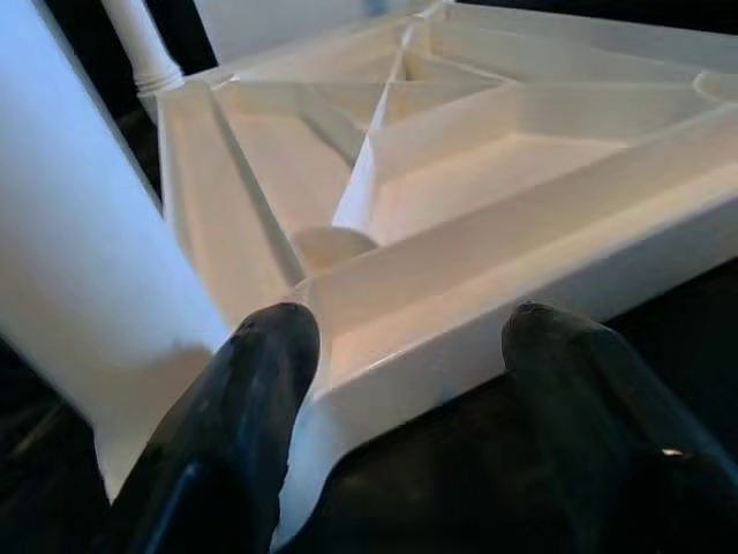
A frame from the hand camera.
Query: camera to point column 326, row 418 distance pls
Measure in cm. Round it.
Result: 13 centimetres
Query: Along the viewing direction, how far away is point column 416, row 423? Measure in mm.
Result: 145 millimetres
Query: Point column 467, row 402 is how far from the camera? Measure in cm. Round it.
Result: 15 centimetres
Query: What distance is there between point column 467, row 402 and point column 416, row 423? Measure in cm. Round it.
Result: 2 centimetres
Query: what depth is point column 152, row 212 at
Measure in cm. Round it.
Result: 9 centimetres
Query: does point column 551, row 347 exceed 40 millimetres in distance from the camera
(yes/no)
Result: yes
